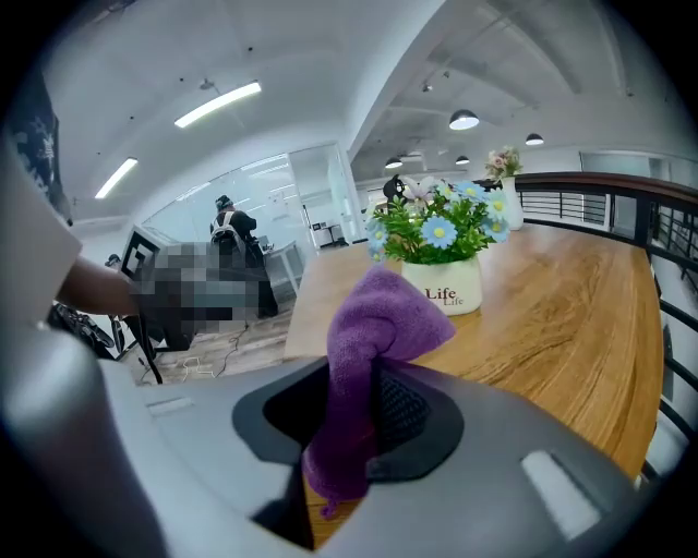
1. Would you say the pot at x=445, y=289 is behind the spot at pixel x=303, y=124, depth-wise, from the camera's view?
nope
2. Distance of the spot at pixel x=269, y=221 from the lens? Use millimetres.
Estimated at 2787 millimetres.
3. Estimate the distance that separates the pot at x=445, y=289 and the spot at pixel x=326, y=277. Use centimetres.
Close to 36.6 centimetres.
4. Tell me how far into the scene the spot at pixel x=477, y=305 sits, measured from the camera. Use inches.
I'd say 7.9 inches.
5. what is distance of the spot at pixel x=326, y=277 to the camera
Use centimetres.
Somewhere near 50.5 centimetres.
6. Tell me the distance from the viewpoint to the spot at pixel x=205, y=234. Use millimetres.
Its depth is about 2533 millimetres.
